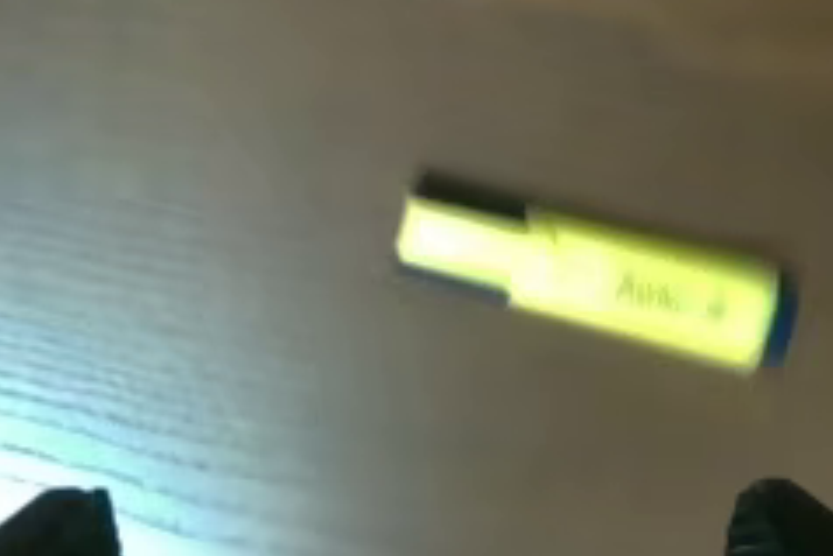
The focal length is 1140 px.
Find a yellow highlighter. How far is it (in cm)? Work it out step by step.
Location: (687, 298)
Edge pixels: (582, 324), (609, 230)
Size in the image = sqrt((609 - 582)^2 + (324 - 230)^2) = 98 px
True size: about 2.8 cm
Distance = focal length * true size / size in the image = 1140 * 2.8 / 98 = 32.6 cm
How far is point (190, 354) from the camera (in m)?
0.323
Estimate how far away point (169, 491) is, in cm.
32.5
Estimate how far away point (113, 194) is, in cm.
31.9
